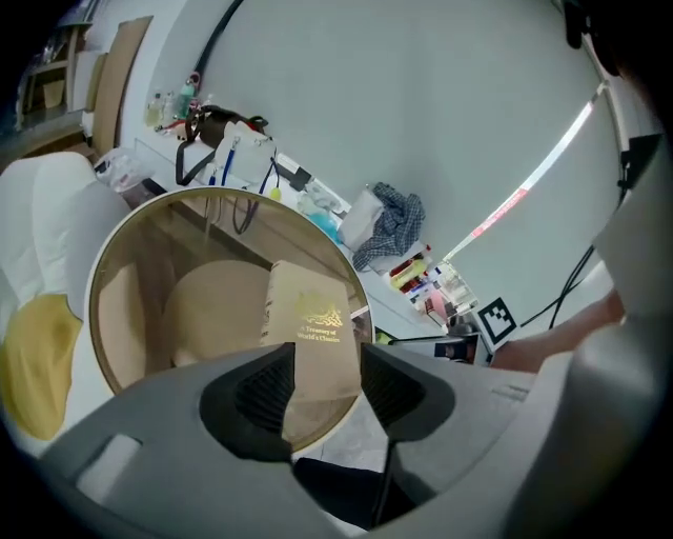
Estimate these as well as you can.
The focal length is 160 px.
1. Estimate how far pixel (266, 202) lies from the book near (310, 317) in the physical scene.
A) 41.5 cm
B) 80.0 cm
A)
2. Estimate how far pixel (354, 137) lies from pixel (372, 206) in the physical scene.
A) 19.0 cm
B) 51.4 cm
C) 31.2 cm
C)
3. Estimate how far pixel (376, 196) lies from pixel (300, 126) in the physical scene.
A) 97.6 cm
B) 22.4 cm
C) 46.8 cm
C)
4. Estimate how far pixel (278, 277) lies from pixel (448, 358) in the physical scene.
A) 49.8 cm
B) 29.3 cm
B)
